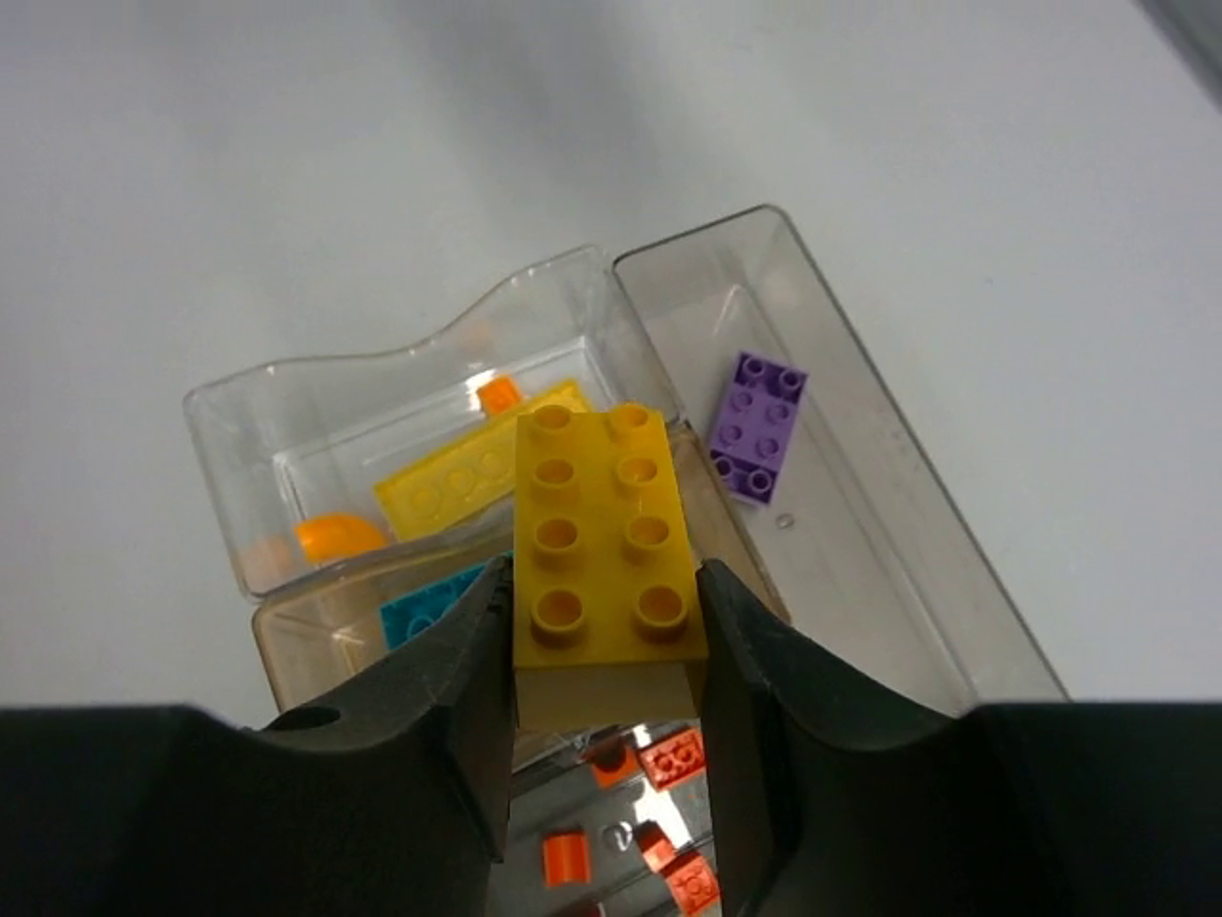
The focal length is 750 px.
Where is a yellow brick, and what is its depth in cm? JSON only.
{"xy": [608, 625], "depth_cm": 12.3}
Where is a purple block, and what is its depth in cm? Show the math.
Location: (757, 415)
Edge pixels: (719, 417), (788, 439)
Span in pixels = √((788 − 719)² + (439 − 417)²) = 72 px
Physical span ≈ 3.0 cm
Depth = focal length × physical span / span in pixels = 750 × 3.0 / 72 = 31.2 cm
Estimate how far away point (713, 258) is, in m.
0.341
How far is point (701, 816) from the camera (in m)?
0.286
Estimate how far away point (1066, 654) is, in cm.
31.6
